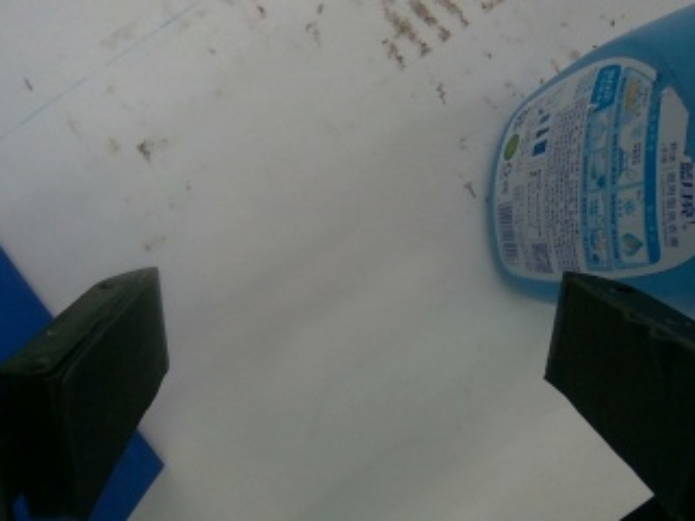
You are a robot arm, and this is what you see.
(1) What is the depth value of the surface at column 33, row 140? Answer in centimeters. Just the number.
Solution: 19.1
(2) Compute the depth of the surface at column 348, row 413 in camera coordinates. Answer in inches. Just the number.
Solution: 8.2
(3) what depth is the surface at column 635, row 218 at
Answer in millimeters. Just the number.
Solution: 128
